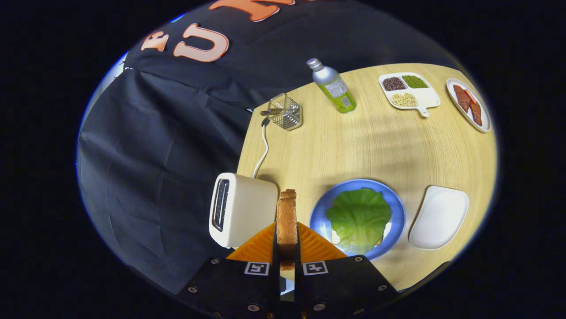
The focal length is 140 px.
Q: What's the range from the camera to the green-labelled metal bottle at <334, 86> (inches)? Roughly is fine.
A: Approx. 10 inches.
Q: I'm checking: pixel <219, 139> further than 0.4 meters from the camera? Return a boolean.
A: True
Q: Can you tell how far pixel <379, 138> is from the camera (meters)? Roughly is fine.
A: Approx. 0.27 meters.
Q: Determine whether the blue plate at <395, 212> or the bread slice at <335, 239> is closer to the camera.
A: The blue plate.
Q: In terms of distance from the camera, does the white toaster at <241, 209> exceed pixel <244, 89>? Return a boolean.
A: False
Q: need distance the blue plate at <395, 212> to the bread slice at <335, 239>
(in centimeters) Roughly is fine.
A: Approx. 13 centimeters.
